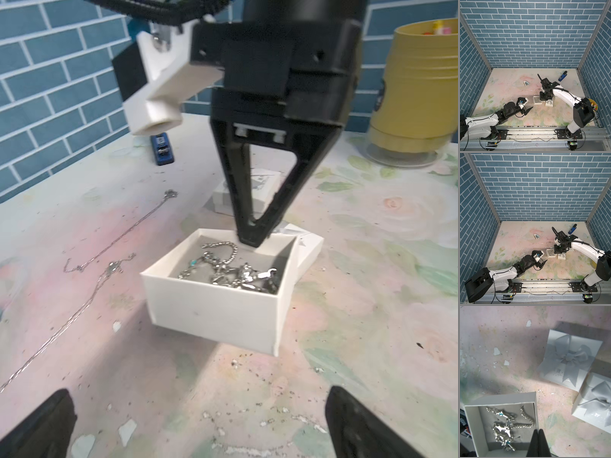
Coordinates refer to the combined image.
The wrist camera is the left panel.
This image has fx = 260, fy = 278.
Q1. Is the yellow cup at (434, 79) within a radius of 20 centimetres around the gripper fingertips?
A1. no

